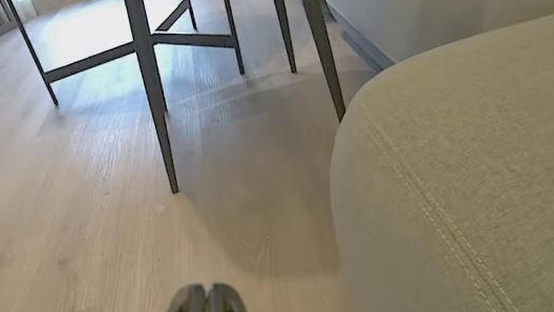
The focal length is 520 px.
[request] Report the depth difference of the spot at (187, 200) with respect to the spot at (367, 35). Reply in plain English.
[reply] About -222 millimeters.
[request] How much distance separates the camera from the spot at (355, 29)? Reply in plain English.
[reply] Approximately 1392 millimeters.
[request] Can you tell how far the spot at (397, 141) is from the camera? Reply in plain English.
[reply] Estimated at 438 millimeters.
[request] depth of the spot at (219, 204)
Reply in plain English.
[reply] Its depth is about 1036 millimeters.
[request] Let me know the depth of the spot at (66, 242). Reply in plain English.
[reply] 1042 millimeters from the camera.
